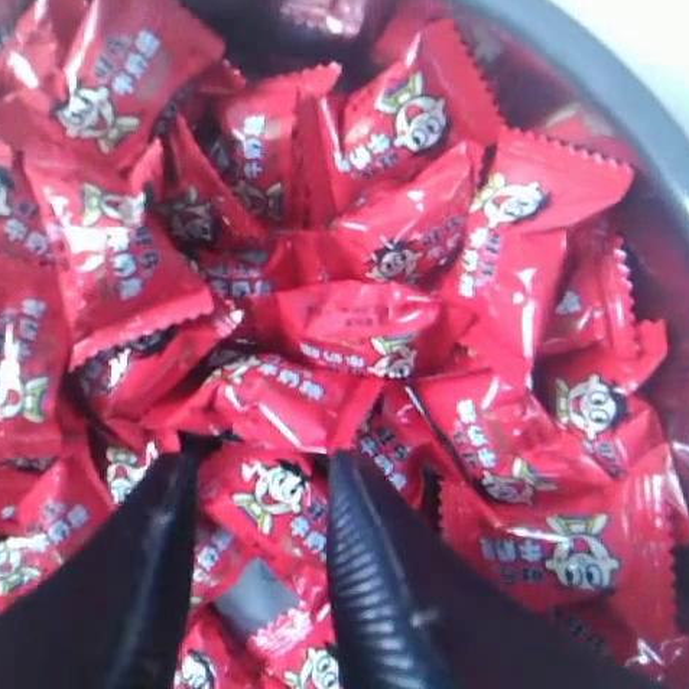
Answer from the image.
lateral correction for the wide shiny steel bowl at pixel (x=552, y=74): Right
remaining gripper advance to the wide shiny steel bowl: 0.032 meters
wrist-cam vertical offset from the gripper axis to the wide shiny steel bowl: 0.067 meters up
